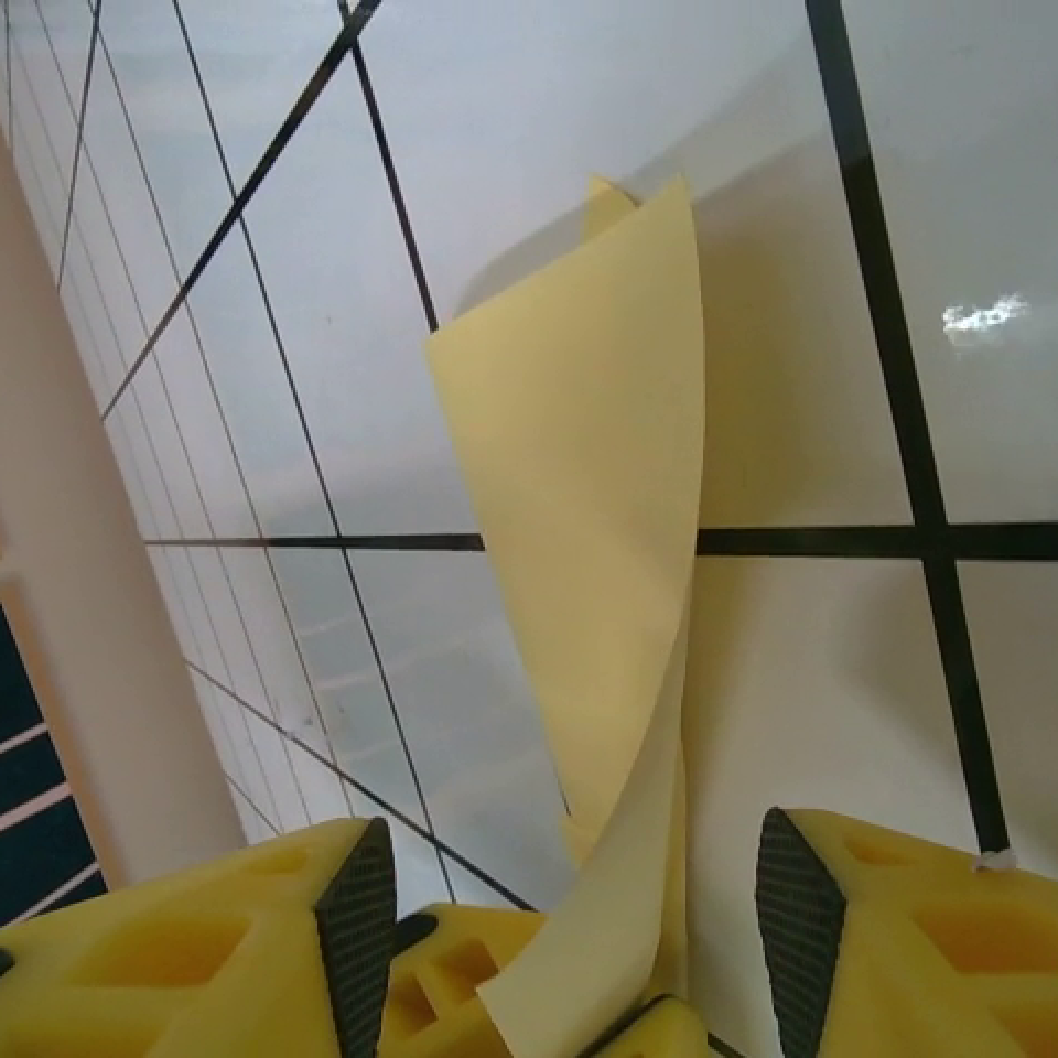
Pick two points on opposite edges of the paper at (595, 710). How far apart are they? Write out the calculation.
Actual span ≈ 12.0 cm
Opposite edges: (560, 262), (620, 1013)
Apparent span = √((620 - 560)² + (1013 - 262)²) = 753 px
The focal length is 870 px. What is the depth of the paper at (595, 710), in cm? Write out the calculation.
Distance from the camera = focal length · actual span / apparent span = 870 · 12.0 / 753 = 13.9 cm
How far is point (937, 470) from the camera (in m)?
0.088
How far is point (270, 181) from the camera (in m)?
0.219
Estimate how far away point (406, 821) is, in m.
0.299
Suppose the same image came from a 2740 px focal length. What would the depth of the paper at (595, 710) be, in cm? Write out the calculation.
Distance from the camera = focal length · actual span / apparent span = 2740 · 12.0 / 753 = 43.7 cm
